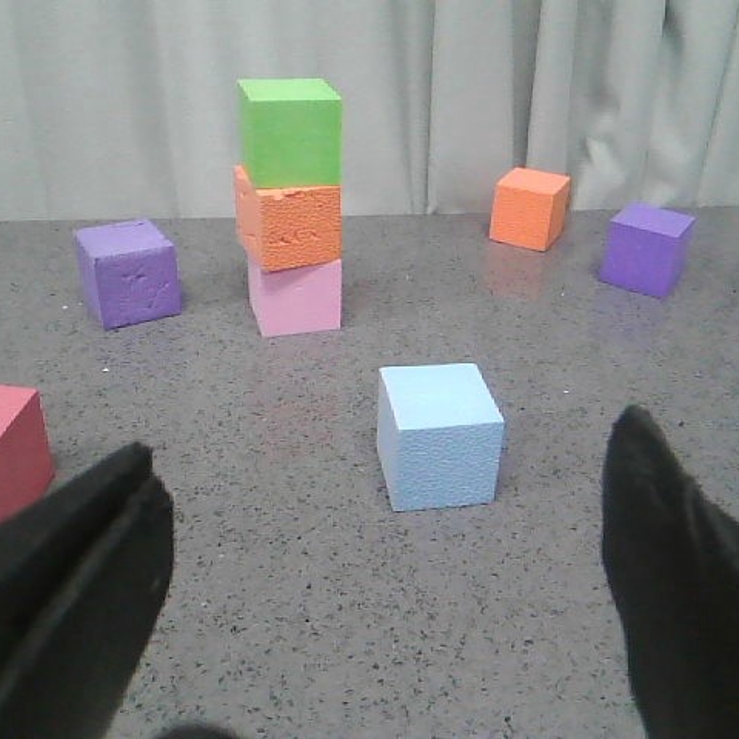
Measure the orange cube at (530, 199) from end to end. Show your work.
Physical size: about 7.8 cm
Endpoints: (522, 246), (536, 170)
Size in the image = sqrt((536 - 522)^2 + (246 - 170)^2) = 77 px
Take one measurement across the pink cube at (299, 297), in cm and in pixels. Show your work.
Physical size: about 6.9 cm
Endpoints: (250, 297), (341, 297)
Size in the image = 341 - 250 = 91 px
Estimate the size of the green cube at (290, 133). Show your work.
Physical size: about 7.6 cm
Endpoints: (290, 79), (290, 185)
Size in the image = 185 - 79 = 106 px
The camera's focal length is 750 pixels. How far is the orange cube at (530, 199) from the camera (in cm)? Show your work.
Depth = focal length * physical size / size in the image = 750 * 7.8 / 77 = 76.0 cm
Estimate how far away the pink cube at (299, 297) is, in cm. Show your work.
Depth = focal length * physical size / size in the image = 750 * 6.9 / 91 = 56.9 cm
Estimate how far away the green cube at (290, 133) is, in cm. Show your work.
Depth = focal length * physical size / size in the image = 750 * 7.6 / 106 = 53.8 cm
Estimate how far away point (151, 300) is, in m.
0.58
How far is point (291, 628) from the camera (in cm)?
35.4
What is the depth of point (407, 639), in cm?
35.3
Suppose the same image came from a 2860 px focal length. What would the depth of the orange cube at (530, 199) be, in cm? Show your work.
Depth = focal length * physical size / size in the image = 2860 * 7.8 / 77 = 289.7 cm
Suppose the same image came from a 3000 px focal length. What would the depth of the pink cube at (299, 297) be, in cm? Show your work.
Depth = focal length * physical size / size in the image = 3000 * 6.9 / 91 = 227.5 cm
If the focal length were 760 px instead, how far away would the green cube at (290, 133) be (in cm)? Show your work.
Depth = focal length * physical size / size in the image = 760 * 7.6 / 106 = 54.5 cm
